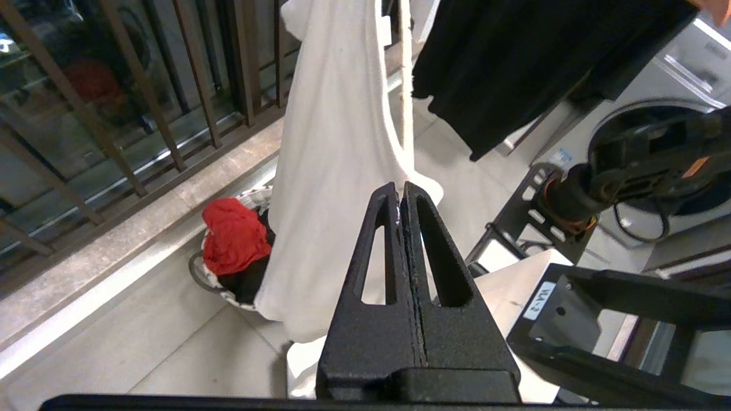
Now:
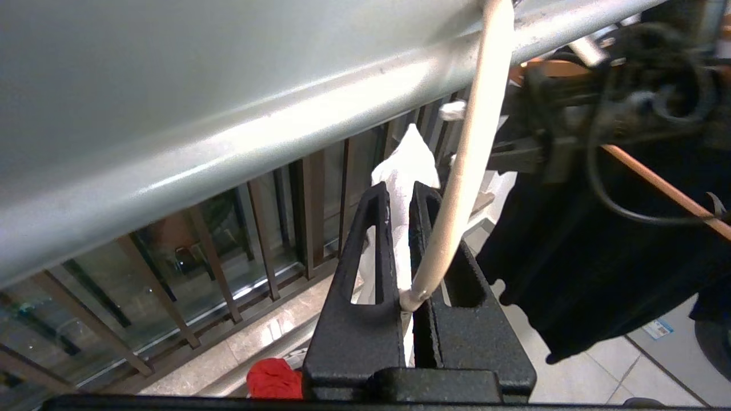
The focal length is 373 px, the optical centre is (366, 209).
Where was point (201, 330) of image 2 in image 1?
[146, 180]
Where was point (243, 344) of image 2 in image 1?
[191, 192]
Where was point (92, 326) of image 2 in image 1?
[26, 162]
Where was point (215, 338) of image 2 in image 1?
[161, 186]
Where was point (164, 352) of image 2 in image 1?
[111, 202]
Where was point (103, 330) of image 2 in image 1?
[39, 169]
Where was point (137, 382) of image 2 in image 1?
[88, 230]
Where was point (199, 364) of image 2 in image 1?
[150, 212]
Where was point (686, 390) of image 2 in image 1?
hidden
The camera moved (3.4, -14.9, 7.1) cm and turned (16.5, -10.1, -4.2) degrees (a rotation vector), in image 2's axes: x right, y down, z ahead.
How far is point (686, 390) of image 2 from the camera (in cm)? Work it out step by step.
In image 1: hidden, so can't triangulate
Depth ≈ 138.4 cm
